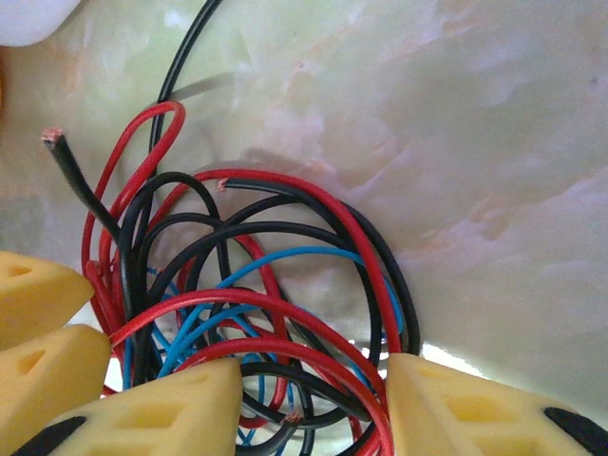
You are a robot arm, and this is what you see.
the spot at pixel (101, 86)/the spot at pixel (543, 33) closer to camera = the spot at pixel (543, 33)
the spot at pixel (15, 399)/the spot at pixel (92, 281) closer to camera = the spot at pixel (15, 399)
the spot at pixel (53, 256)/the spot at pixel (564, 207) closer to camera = the spot at pixel (564, 207)
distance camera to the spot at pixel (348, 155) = 11 cm
